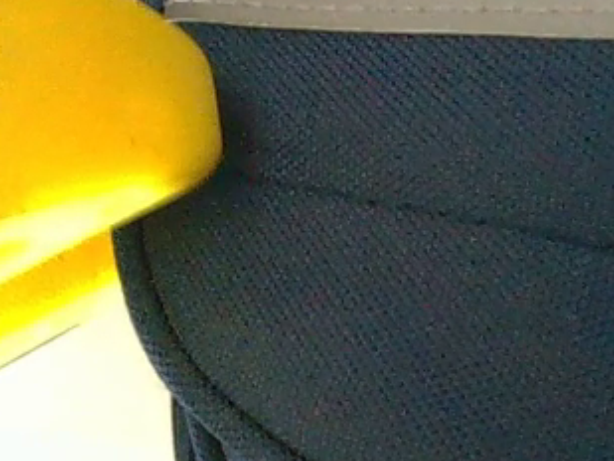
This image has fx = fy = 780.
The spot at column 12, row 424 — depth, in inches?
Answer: Around 10.5 in.
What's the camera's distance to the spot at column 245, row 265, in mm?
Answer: I'd estimate 95 mm.
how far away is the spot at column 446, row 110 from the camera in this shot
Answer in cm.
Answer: I'd estimate 8.8 cm.
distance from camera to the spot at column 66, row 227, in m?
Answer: 0.075 m.
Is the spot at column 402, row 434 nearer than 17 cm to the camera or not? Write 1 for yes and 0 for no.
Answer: 1
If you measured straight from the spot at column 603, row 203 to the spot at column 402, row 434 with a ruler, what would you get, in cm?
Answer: Estimated: 3.1 cm.
